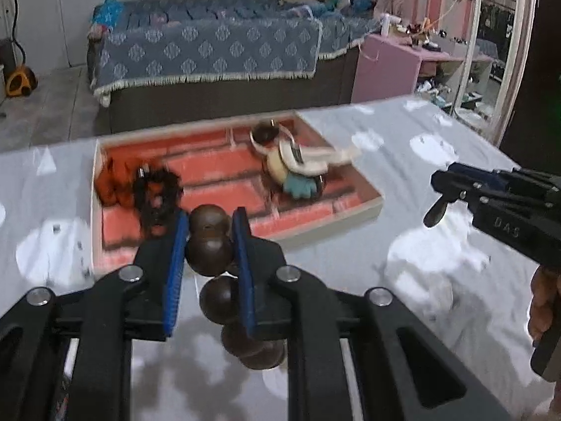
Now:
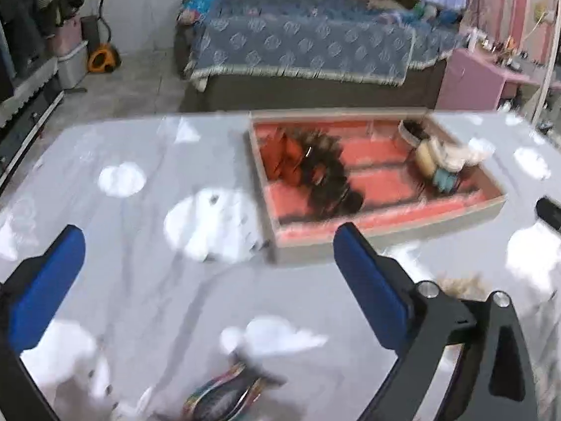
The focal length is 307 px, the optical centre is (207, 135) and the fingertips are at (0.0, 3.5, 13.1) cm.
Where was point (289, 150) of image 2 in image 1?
[116, 176]
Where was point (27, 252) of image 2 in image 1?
out of view
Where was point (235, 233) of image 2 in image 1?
[69, 259]
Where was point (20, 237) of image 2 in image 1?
out of view
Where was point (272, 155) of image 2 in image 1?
[103, 182]
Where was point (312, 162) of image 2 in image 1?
[142, 184]
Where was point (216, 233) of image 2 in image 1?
[55, 259]
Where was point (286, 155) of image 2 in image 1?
[115, 180]
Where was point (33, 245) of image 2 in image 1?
out of view
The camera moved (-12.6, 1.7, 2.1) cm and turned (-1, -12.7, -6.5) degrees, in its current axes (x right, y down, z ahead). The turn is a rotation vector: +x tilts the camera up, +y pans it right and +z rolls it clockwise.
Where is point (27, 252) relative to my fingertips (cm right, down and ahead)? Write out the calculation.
In image 1: out of view, so can't triangulate
Depth by eye: about 26.7 cm
Right of the camera: about -19.2 cm
Down from the camera: about 12.4 cm
Offset = (right, down, depth) - fingertips = (-19.2, 12.4, 26.7) - (0.0, 3.5, 13.1) = (-19.2, 8.9, 13.6) cm
Is that point where the fingertips would close? no
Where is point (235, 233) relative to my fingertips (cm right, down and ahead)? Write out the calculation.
In image 1: (69, 259)
Lens distortion: too large to triangulate
Depth by eye: about 30.3 cm
Right of the camera: about 2.8 cm
Down from the camera: about 10.1 cm
Offset = (right, down, depth) - fingertips = (2.8, 10.1, 30.3) - (0.0, 3.5, 13.1) = (2.8, 6.6, 17.2) cm
Is that point where the fingertips would close? no
